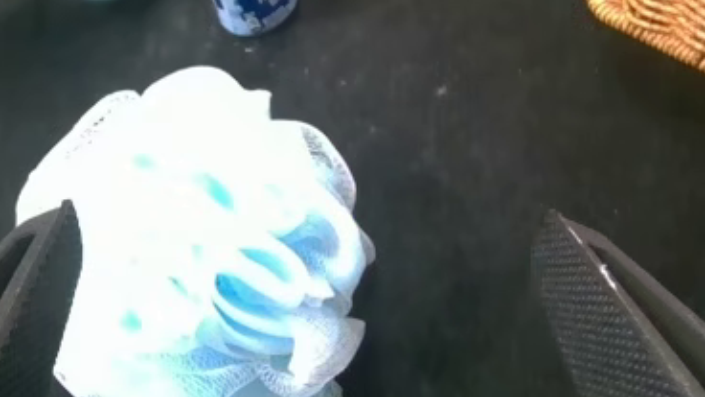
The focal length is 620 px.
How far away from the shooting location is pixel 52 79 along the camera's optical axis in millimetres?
395

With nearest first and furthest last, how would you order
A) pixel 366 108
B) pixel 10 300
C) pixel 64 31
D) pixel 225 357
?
1. pixel 10 300
2. pixel 225 357
3. pixel 366 108
4. pixel 64 31

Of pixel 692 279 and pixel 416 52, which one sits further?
pixel 416 52

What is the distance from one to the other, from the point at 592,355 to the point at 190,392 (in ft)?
0.419

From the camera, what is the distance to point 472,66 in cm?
32.4

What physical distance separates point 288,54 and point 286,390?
215 millimetres

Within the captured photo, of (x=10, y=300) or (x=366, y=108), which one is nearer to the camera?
(x=10, y=300)

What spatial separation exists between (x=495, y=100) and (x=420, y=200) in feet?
0.201

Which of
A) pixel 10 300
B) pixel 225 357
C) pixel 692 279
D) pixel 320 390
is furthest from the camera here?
pixel 692 279

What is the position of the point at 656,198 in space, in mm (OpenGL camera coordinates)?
(120, -1, -269)

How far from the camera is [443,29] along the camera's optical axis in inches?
13.38

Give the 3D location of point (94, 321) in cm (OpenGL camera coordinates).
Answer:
(-8.3, -3.9, -18.8)

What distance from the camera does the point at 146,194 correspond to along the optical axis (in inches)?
7.70

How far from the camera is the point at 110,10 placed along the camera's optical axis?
0.416 metres

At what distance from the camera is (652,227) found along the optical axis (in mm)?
263

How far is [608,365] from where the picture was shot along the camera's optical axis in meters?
0.102

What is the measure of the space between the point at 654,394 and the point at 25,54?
0.441m

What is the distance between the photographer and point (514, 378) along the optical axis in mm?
244

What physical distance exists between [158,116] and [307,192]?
0.058m

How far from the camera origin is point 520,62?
31.8cm

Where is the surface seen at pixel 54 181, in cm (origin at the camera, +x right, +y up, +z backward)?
(-10.7, 0.7, -21.2)

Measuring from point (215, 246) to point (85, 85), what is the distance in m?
0.248

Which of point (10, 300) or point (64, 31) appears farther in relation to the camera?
point (64, 31)
